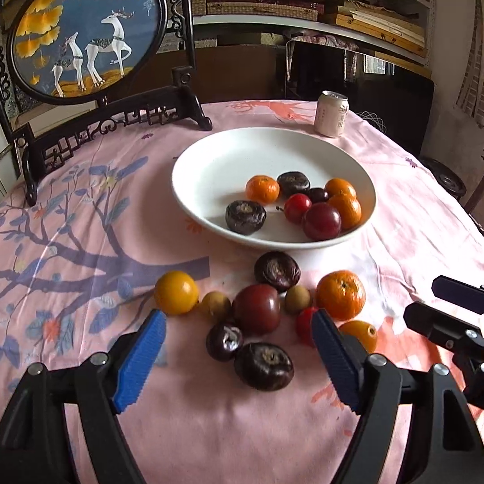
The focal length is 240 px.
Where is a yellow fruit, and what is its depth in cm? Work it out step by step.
Location: (175, 288)
Endpoints: (170, 271), (181, 313)
Size in pixels = √((181 - 170)² + (313 - 271)²) = 43 px
Real size ≈ 3.5 cm
Distance = focal length × real size / size in pixels = 240 × 3.5 / 43 = 19.5 cm
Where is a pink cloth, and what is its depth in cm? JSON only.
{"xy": [62, 274], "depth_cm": 22.1}
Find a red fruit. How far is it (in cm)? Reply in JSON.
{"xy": [320, 221], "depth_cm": 21.0}
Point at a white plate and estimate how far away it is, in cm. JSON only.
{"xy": [212, 172], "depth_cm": 31.6}
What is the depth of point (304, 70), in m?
2.338
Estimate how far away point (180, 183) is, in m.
0.266
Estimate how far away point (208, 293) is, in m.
0.193
